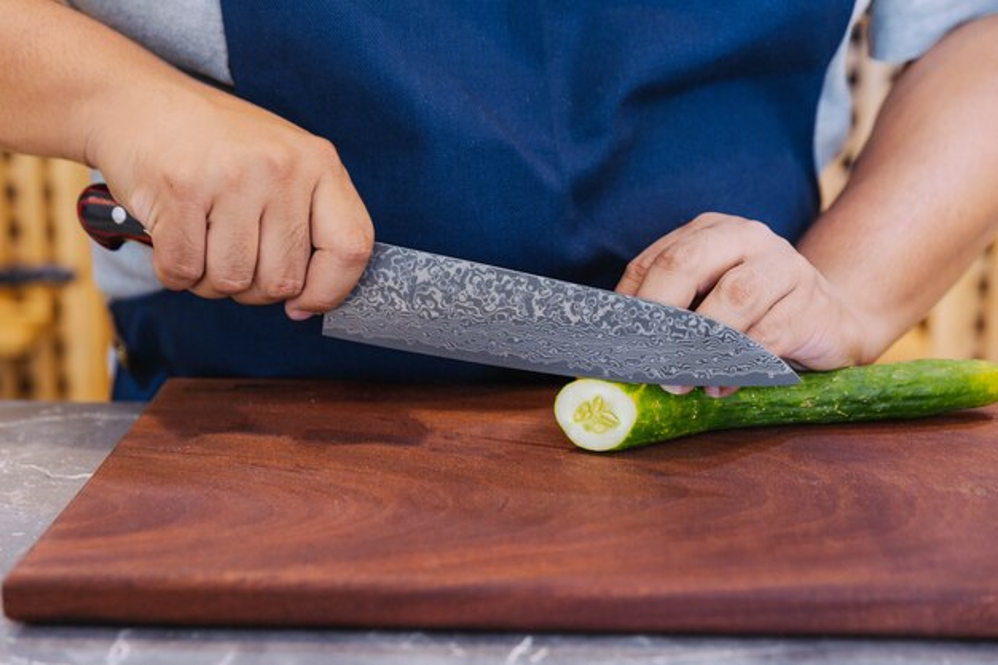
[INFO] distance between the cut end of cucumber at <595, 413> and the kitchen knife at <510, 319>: 0.057 m
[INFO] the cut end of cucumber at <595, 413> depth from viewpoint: 0.750 m
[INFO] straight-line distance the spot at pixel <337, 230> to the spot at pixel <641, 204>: 0.166 m
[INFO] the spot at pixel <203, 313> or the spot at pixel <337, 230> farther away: The spot at pixel <203, 313>
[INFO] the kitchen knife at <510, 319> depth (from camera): 0.770 m
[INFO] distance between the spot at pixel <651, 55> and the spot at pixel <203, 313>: 0.242 m
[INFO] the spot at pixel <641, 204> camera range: 0.830 m
